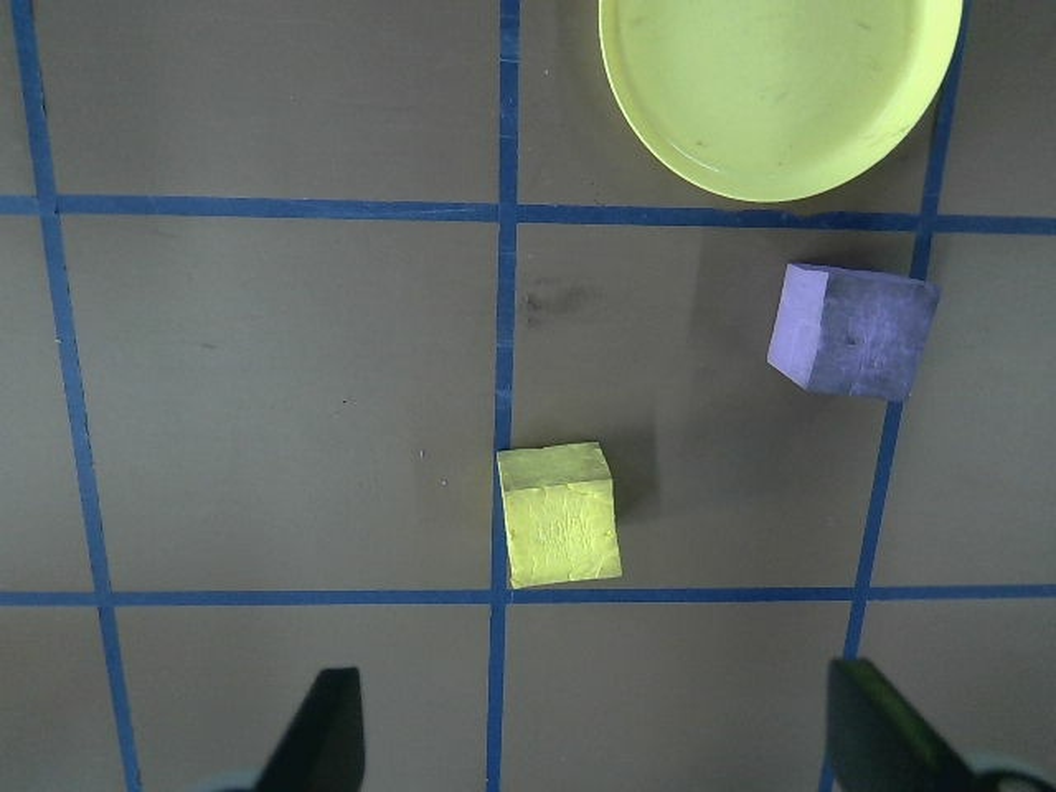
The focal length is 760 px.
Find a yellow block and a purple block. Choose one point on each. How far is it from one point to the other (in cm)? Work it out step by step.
Yellow block: pixel (561, 515), depth ≈ 40.6 cm
Purple block: pixel (852, 330), depth ≈ 38.5 cm
Difference across the image ≈ 17.5 cm
Depth difference = 40.6 − 38.5 = 2.1 cm
Total distance = √(difference across the image² + depth difference²) = √(17.5² + 2.1²) = 17.6 cm
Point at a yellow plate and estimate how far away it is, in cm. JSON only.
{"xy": [776, 83], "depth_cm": 40.0}
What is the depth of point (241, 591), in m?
0.476
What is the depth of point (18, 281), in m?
0.412
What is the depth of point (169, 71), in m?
0.385
